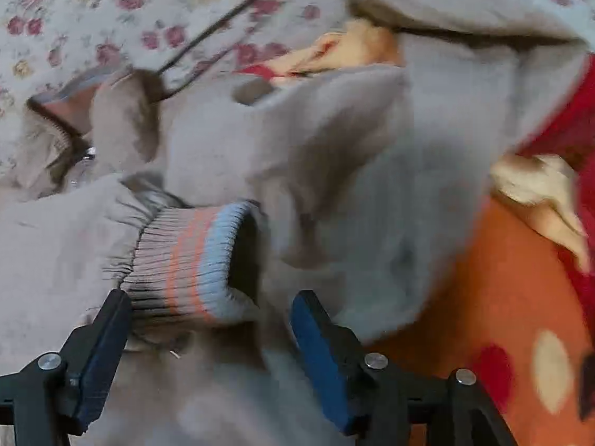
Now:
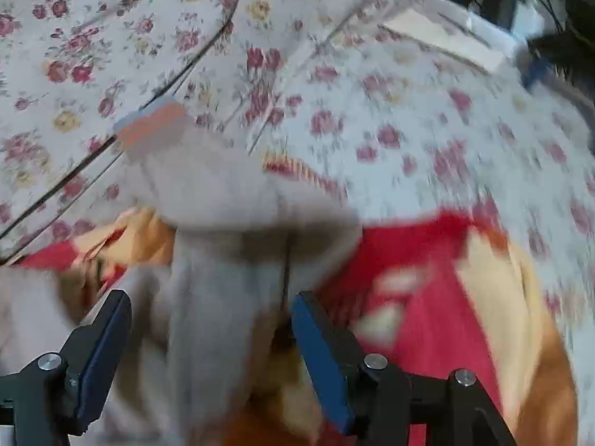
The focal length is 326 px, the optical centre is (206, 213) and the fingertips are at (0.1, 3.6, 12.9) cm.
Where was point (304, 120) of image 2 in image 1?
out of view
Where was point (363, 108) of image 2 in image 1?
out of view
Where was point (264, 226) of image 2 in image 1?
[516, 24]
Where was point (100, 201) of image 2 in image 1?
[296, 22]
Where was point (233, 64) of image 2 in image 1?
out of view
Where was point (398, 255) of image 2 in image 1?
out of view
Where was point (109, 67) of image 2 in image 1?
out of view
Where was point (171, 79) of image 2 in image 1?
out of view
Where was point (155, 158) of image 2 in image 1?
out of view
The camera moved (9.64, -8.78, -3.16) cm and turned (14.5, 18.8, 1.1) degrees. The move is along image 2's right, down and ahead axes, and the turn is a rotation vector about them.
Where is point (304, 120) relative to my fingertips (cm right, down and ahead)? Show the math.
Same point in image 1: out of view, so can't triangulate
Depth by eye ≈ 28.8 cm
Right of the camera ≈ 9.3 cm
Down from the camera ≈ -8.8 cm
Offset = (right, down, depth) - fingertips = (9.3, -8.8, 28.8) - (0.1, 3.6, 12.9) = (9.2, -12.4, 15.9) cm
Between the fingers? no
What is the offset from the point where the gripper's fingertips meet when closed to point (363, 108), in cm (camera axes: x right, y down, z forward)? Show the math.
Same point in image 1: out of view, so can't triangulate
Depth by eye ≈ 25.8 cm
Right of the camera ≈ 14.1 cm
Down from the camera ≈ -9.5 cm
Offset = (right, down, depth) - fingertips = (14.1, -9.5, 25.8) - (0.1, 3.6, 12.9) = (14.0, -13.1, 12.9) cm
Between the fingers? no
